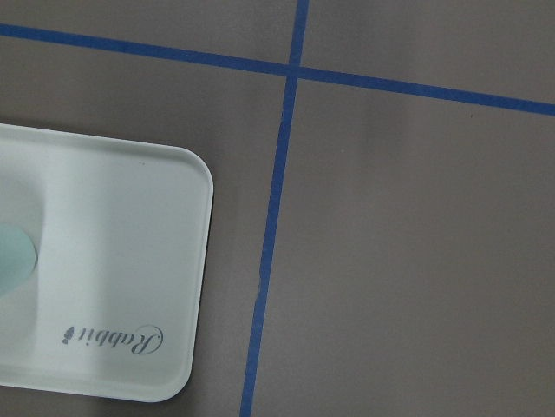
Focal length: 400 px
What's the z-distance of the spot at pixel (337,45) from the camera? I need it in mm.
351 mm
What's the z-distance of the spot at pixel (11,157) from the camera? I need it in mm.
346 mm
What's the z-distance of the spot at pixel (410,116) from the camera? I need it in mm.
356 mm
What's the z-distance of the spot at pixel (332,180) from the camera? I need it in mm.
358 mm
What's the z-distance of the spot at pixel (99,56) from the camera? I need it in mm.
346 mm
